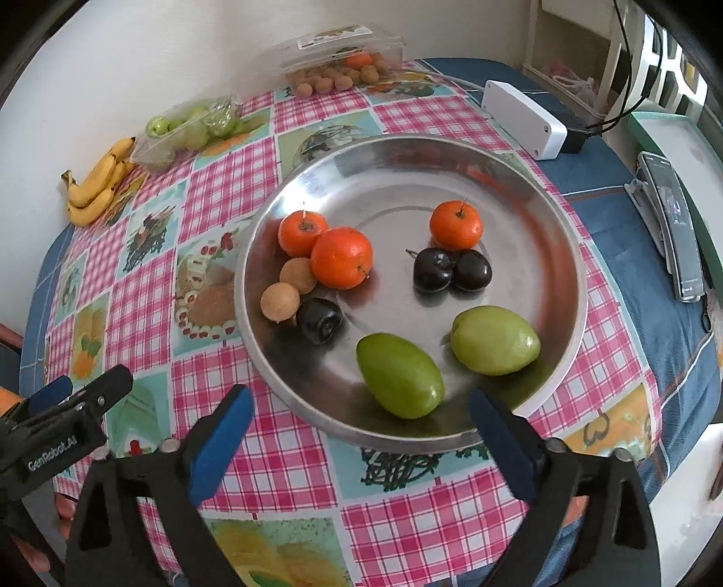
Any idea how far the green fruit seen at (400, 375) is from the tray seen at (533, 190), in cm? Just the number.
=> 16.7
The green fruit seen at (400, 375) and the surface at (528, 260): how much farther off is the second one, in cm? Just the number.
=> 4.0
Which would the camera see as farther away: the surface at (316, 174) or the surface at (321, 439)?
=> surface at (316, 174)
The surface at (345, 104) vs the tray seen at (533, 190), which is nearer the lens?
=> tray seen at (533, 190)
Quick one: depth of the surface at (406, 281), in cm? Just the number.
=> 18.7
